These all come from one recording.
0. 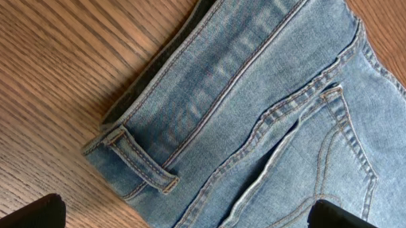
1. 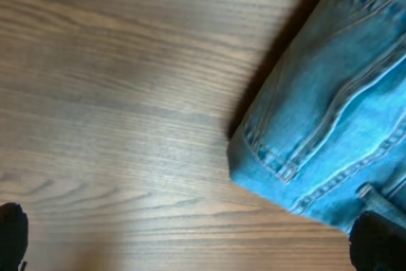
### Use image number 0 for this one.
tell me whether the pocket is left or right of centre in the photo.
Right

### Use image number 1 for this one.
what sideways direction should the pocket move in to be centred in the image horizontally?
Left

